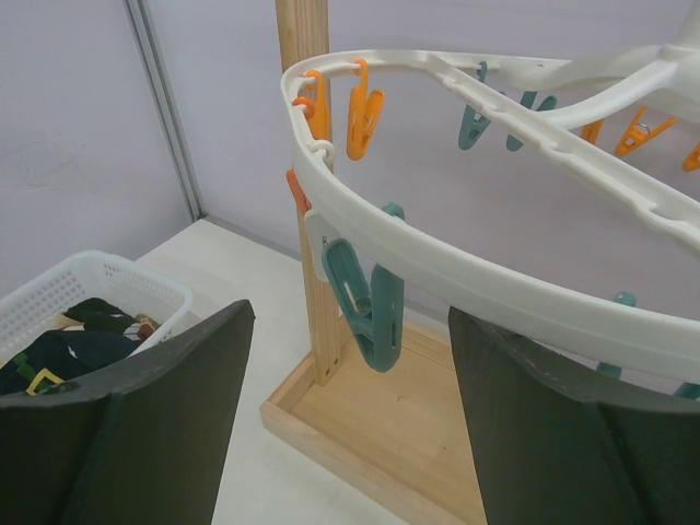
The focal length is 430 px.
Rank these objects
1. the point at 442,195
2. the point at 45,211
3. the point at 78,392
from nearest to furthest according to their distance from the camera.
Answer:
the point at 78,392 → the point at 442,195 → the point at 45,211

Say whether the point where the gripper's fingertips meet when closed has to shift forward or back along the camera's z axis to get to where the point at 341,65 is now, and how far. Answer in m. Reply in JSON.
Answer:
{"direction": "forward", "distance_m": 0.133}

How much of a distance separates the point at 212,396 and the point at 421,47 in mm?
515

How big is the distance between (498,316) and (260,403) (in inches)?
22.11

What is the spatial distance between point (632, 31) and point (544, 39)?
0.256ft

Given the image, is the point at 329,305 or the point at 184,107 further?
the point at 184,107

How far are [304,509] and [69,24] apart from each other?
0.785m

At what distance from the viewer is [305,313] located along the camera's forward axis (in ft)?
2.461

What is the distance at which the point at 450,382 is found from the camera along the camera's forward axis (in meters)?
0.637

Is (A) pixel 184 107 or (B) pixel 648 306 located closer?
(B) pixel 648 306

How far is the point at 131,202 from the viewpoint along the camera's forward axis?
33.92 inches

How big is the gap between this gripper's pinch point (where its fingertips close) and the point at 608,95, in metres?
0.192

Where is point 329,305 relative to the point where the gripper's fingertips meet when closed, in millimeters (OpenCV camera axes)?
(-27, 31, 399)

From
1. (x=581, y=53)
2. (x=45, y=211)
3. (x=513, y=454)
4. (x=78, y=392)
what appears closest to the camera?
(x=78, y=392)

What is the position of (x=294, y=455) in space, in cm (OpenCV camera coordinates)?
(-7.5, 24.6, 55.7)

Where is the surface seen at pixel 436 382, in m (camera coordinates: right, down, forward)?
(0.128, 0.171, 0.638)

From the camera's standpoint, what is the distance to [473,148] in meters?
0.547

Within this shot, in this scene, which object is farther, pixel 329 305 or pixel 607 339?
pixel 329 305

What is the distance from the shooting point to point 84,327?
0.595 m

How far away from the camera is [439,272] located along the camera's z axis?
11.9cm

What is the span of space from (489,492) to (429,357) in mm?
567

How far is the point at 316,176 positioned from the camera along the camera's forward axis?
148 millimetres

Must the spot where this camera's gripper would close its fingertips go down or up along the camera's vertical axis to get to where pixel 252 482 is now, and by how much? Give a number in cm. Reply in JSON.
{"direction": "down", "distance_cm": 25.1}

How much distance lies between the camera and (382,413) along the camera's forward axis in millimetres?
600

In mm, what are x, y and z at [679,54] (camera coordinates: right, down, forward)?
(172, -112, 222)

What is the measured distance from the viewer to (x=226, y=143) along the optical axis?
0.810m

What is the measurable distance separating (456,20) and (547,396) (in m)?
0.505
